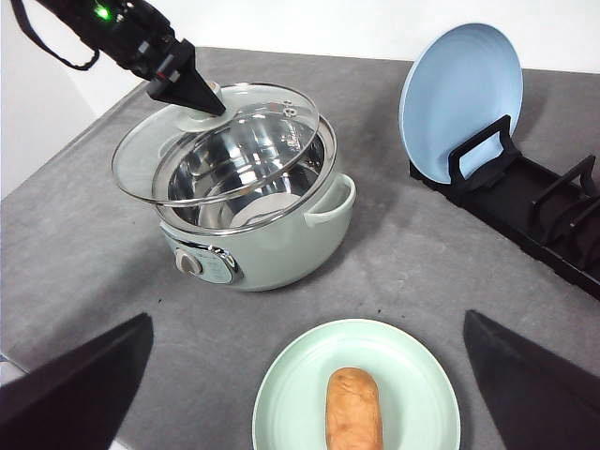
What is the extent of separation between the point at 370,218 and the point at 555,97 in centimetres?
36.8

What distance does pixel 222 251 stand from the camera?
469 mm

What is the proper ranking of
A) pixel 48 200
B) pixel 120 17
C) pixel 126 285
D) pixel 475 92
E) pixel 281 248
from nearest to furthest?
pixel 120 17 → pixel 281 248 → pixel 475 92 → pixel 126 285 → pixel 48 200

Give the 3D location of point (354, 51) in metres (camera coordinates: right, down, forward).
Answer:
(0.097, -0.359, 0.884)

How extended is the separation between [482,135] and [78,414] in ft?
1.85

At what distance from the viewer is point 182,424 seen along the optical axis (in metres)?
0.47

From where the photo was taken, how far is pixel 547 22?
2.209 feet

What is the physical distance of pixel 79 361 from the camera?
0.09 meters

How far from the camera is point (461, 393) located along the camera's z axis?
1.383ft

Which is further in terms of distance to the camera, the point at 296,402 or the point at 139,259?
the point at 139,259

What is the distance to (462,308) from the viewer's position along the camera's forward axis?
0.48 m

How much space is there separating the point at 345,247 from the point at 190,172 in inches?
9.26

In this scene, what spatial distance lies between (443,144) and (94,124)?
762mm

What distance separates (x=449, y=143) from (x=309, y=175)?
0.637 feet

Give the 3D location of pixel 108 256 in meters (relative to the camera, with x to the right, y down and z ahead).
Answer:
(-0.310, 0.051, 0.662)

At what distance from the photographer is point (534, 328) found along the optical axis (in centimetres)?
45.1

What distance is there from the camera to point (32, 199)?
2.645 feet

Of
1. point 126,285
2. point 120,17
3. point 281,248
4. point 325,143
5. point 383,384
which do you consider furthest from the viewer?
point 126,285

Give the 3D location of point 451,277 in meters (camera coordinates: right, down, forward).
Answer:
(0.172, 0.065, 0.511)

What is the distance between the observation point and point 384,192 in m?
0.62

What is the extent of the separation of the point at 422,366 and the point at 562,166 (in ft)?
1.16
